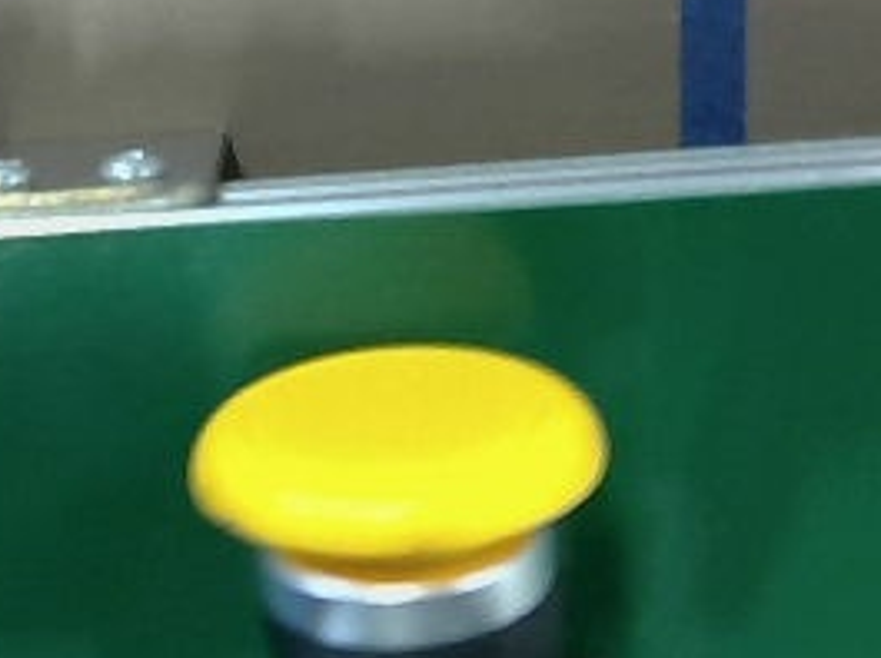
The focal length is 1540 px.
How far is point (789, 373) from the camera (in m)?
0.172
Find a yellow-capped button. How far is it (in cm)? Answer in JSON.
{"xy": [390, 460], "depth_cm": 14.8}
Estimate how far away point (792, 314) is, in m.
0.171
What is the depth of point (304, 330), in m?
0.170
